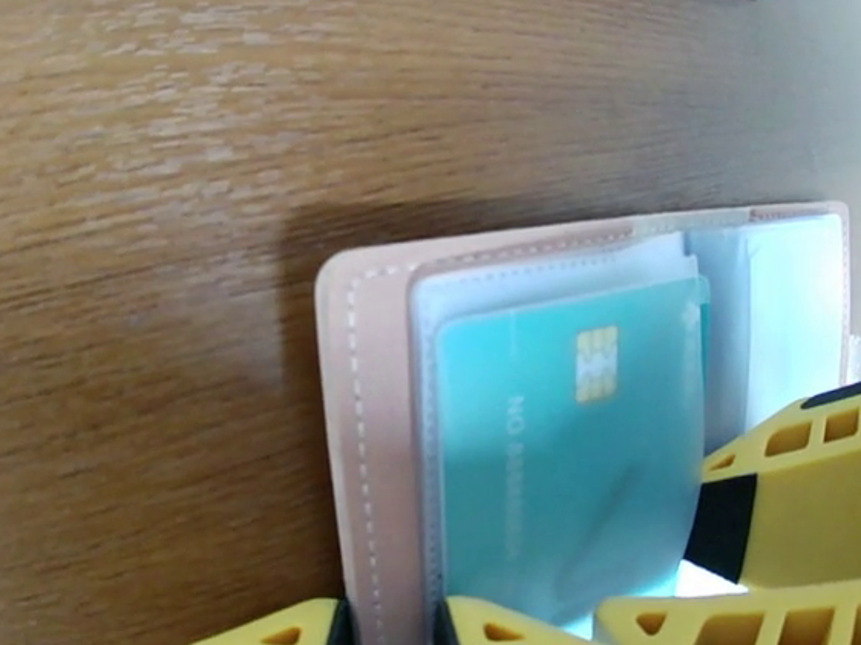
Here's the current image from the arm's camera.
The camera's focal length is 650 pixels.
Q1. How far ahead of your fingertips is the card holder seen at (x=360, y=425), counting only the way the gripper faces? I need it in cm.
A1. Along the tool axis, the card holder seen at (x=360, y=425) sits beyond the tool tip by 0.7 cm.

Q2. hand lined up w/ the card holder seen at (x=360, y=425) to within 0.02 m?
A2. no

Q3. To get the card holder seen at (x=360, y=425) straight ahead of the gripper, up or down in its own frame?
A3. For pointing at the card holder seen at (x=360, y=425), the required vertical shift in the gripper's frame is up.

